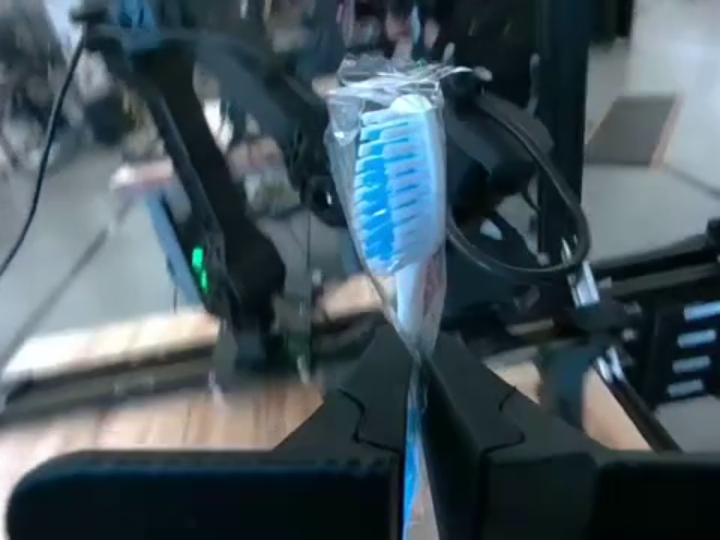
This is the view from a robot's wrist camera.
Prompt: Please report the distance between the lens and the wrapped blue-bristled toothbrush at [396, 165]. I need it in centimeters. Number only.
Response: 8.7

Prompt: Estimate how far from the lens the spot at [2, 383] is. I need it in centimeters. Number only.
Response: 64.1

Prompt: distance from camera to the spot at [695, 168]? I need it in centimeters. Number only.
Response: 255.6

